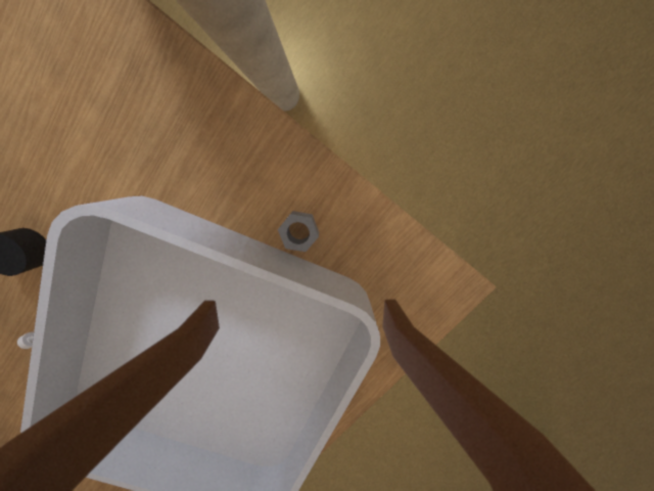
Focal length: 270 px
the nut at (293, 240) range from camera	24.8cm.
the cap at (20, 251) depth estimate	23.8cm.
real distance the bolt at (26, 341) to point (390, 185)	82.0cm.
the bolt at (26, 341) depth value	27.8cm.
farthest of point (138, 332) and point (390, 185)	Point (390, 185).
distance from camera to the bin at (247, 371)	30.0cm.
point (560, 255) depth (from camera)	91.6cm.
